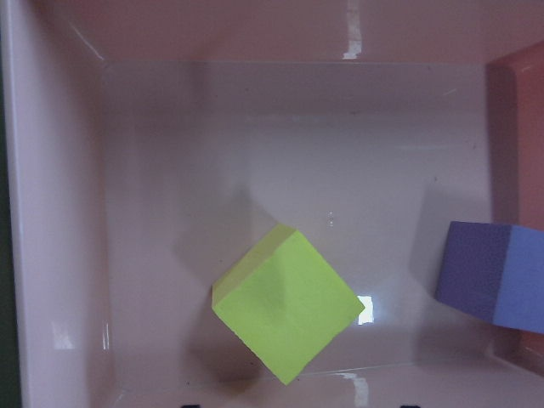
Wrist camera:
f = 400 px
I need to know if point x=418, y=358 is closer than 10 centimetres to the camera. no
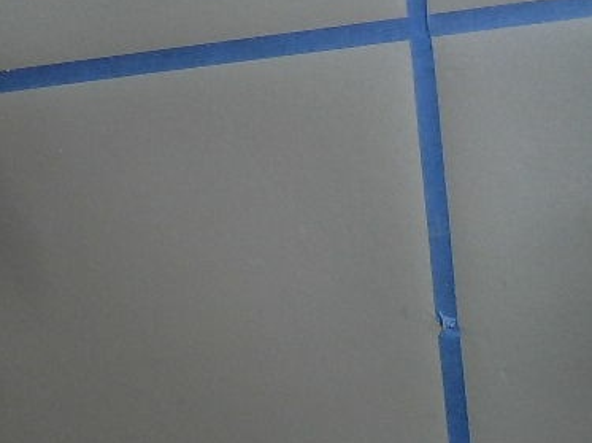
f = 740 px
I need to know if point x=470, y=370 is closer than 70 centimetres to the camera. yes
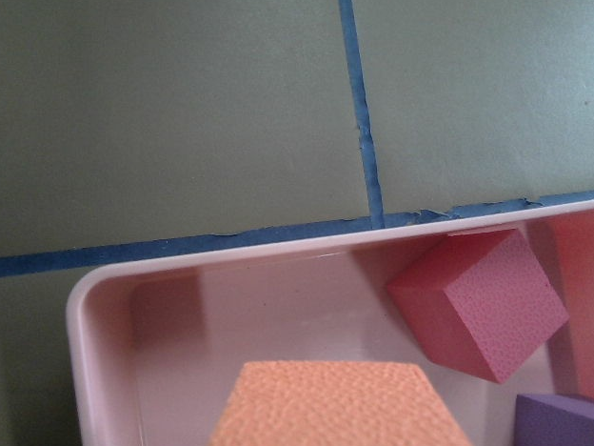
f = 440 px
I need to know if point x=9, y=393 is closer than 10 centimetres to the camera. no
